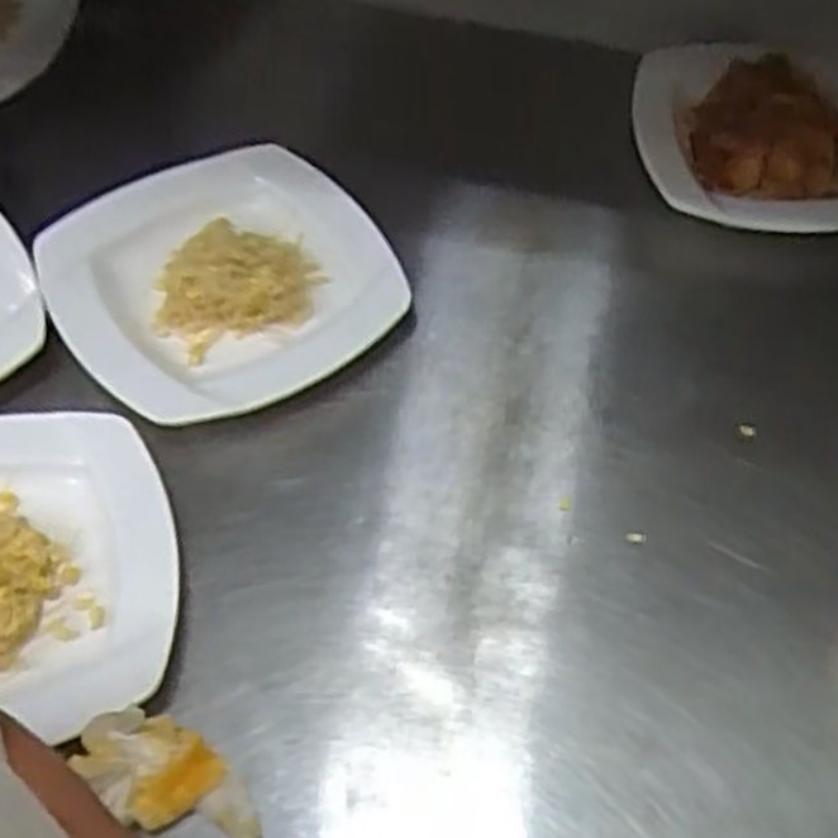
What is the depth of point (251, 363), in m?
0.629
